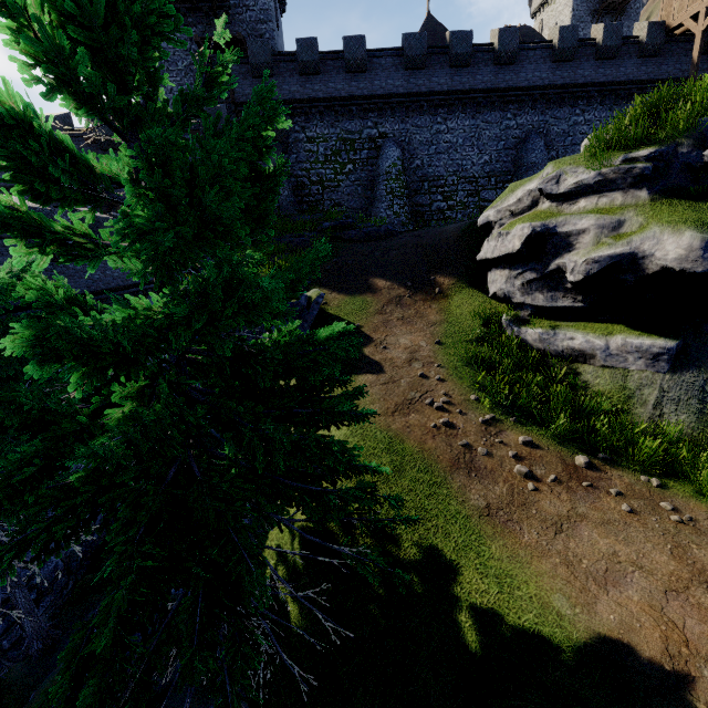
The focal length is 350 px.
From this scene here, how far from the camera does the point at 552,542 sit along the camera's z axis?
262 inches

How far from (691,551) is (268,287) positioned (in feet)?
28.0

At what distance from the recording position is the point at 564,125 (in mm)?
25359

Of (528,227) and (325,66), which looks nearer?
(528,227)

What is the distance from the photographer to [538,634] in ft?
17.1

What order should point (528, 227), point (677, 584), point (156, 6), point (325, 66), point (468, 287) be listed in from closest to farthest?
point (156, 6) → point (677, 584) → point (528, 227) → point (468, 287) → point (325, 66)

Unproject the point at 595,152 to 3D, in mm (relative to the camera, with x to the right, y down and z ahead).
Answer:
(7036, -5877, 10305)

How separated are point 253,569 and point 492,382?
9.50 m

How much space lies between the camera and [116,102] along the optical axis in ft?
12.0

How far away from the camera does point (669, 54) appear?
2414 centimetres

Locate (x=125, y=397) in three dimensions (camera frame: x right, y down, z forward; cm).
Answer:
(-250, 48, 388)

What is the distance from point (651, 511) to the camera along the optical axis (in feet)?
23.6

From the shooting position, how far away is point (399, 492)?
306 inches

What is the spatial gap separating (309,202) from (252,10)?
12.7m

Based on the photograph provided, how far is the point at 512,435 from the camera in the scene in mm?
9211

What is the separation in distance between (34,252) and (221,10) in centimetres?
2998

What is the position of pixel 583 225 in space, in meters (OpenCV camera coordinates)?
(6.34, -3.56, 9.77)

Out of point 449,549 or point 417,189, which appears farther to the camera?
point 417,189

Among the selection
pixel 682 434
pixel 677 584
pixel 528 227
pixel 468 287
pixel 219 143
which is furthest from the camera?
pixel 468 287

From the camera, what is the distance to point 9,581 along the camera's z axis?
297 inches

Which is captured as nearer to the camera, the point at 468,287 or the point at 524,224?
the point at 524,224

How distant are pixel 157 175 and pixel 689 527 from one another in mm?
10119

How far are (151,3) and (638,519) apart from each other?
10.7 metres
